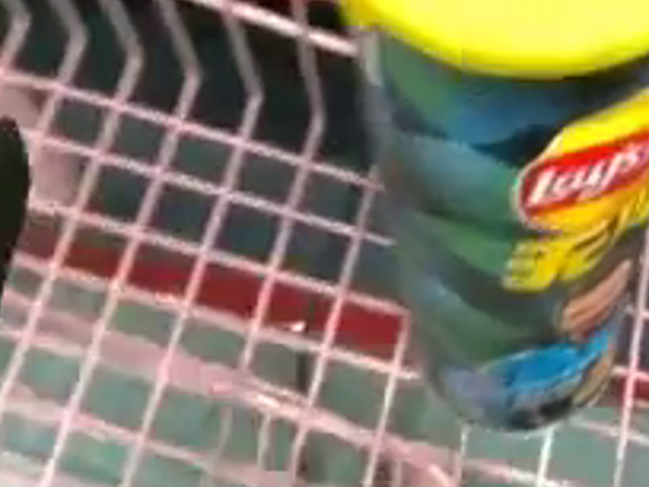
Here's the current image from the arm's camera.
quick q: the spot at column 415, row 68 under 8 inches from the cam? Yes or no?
Yes

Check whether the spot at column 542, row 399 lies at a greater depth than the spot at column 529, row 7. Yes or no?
Yes

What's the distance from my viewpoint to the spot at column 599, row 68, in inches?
Its depth is about 6 inches.

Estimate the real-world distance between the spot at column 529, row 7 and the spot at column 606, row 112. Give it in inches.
1 inch or so.

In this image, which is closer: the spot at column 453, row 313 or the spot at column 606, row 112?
The spot at column 606, row 112.

